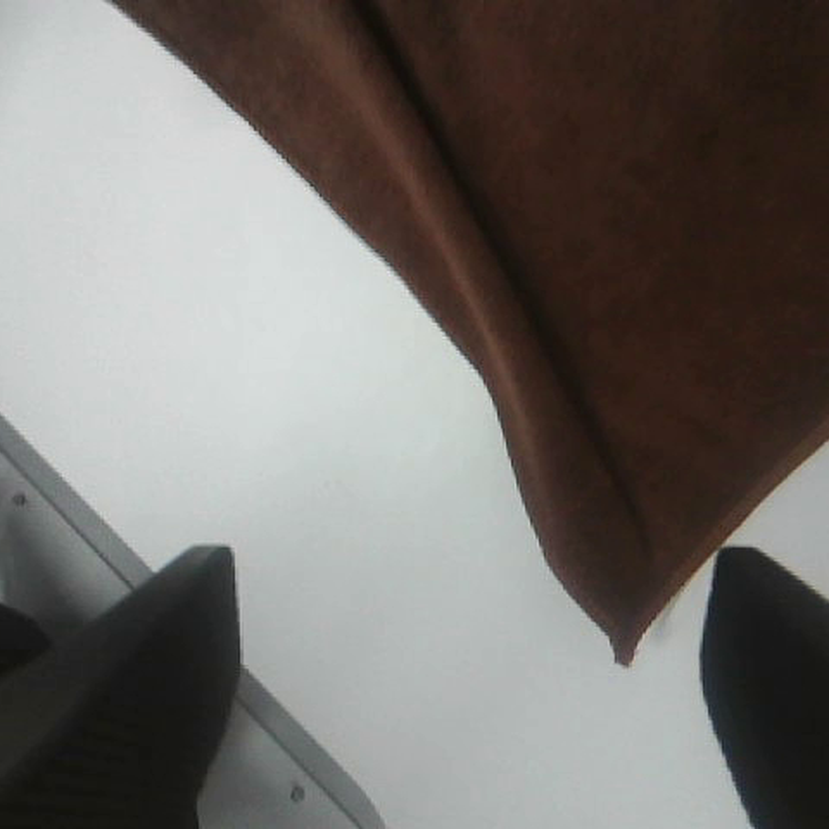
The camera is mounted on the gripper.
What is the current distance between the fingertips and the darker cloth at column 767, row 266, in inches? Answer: 5.2 in, roughly.
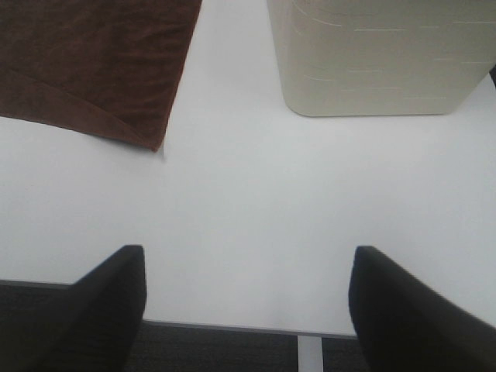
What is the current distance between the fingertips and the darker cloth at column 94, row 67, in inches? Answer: 16.7 in, roughly.
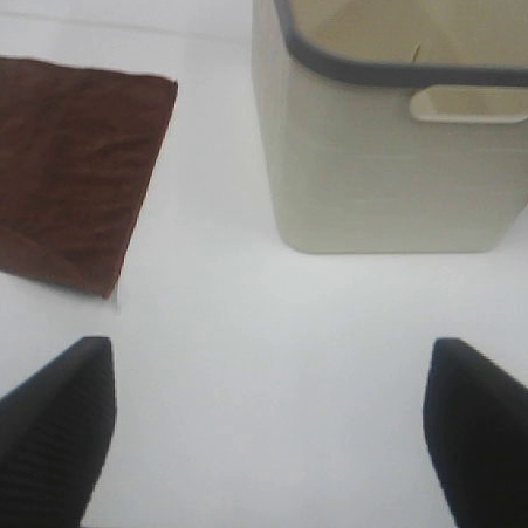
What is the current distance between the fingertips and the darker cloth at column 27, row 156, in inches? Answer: 15.2 in, roughly.
